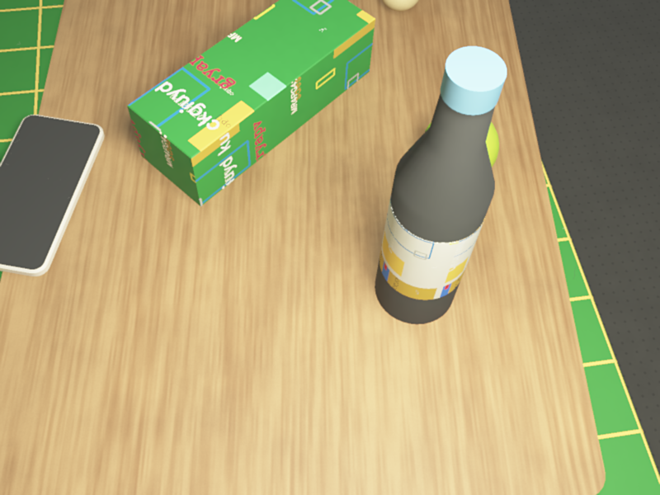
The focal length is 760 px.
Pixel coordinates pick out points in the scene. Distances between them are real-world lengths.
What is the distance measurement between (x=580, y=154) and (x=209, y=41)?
999mm

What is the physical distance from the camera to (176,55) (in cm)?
68.5

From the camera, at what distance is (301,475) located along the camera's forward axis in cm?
49.7

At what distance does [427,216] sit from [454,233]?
0.076 ft

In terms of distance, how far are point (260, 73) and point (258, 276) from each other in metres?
0.158

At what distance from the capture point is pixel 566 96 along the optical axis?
5.152 ft

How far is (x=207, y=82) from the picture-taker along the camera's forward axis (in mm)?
585

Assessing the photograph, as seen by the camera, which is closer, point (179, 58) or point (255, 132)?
point (255, 132)

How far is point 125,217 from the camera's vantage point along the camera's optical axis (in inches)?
23.41

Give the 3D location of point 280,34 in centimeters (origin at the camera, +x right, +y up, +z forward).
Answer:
(-4.0, 17.2, 61.5)

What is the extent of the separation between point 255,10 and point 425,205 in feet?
1.210

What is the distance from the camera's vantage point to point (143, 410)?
51.6 cm

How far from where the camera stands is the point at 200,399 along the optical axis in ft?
1.710

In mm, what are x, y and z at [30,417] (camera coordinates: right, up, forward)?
(-201, -114, 511)

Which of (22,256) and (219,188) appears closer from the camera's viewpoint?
(22,256)

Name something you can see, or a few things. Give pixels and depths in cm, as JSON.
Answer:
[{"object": "phone", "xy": [42, 188], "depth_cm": 59.6}, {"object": "bottle", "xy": [441, 193], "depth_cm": 42.6}, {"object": "box", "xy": [251, 91], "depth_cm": 58.2}]

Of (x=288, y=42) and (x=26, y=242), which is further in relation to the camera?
(x=288, y=42)

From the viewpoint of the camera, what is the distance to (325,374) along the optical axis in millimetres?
534
